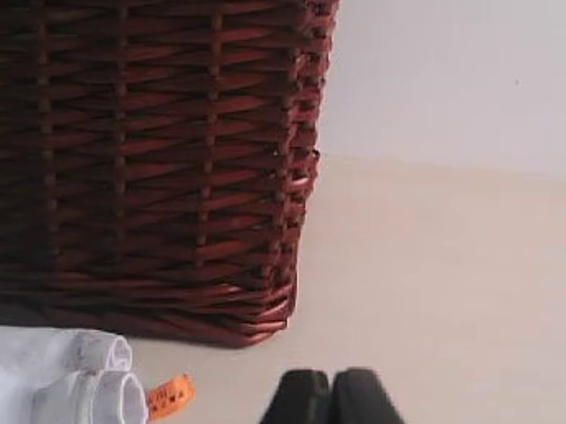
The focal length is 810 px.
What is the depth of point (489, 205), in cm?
62.8
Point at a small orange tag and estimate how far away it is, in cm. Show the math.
Position in the image: (169, 398)
Edge pixels: (148, 408), (192, 386)
Apparent size = √((192 - 148)² + (408 - 386)²) = 49 px
Actual size ≈ 2.4 cm
Depth = focal length × actual size / apparent size = 810 × 2.4 / 49 = 39.7 cm
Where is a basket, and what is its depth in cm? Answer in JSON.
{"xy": [66, 37], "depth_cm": 36.7}
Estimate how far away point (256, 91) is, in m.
0.384
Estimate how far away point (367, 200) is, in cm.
62.2
